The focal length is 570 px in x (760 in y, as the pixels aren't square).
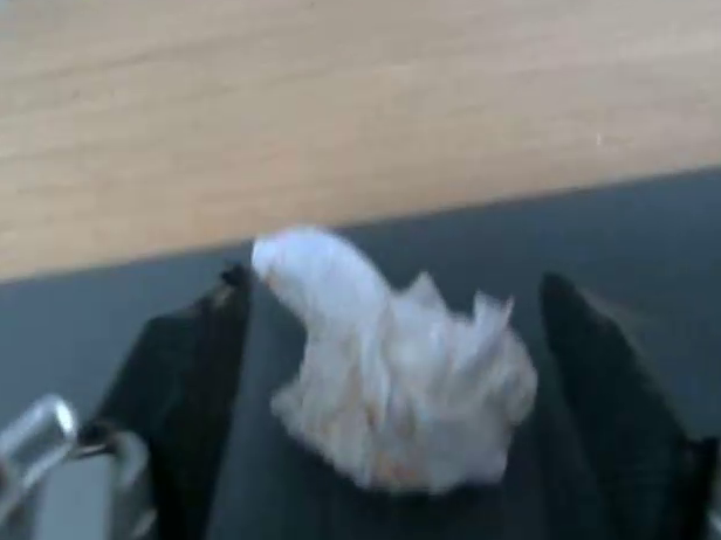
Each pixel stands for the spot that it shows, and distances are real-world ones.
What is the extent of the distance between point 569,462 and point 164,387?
0.253ft

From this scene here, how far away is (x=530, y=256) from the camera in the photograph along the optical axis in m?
0.150

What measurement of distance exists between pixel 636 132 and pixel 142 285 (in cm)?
16.2

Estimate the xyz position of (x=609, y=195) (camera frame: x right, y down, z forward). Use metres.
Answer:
(0.071, -0.016, 0.163)

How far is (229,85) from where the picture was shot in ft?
0.777

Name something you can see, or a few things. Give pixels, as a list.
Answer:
- crumpled white scrap [393, 383]

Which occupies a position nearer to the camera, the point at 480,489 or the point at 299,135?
the point at 480,489

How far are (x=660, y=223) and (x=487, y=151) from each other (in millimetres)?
57

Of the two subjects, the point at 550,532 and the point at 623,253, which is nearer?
the point at 550,532

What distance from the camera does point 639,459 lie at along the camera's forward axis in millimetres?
91

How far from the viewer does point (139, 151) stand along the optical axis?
0.205 metres

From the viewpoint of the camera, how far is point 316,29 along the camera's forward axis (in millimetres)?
273

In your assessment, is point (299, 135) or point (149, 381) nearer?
point (149, 381)

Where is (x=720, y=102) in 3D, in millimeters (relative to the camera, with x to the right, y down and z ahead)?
(128, -45, 206)

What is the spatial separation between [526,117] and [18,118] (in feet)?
0.655

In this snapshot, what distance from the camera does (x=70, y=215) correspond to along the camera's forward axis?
7.05 inches

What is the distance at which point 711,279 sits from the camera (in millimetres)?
139

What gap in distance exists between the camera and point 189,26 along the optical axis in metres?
0.287
